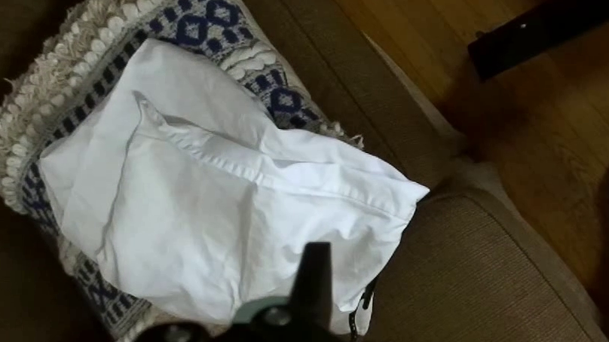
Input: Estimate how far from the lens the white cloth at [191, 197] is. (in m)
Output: Approximately 0.588 m.
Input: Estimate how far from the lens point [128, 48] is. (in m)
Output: Approximately 0.658 m.
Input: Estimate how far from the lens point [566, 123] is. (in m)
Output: Approximately 0.987 m.
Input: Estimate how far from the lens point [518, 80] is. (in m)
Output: Approximately 1.030 m.
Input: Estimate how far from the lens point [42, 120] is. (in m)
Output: Approximately 0.726 m.
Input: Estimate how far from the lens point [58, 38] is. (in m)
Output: Approximately 0.733 m.
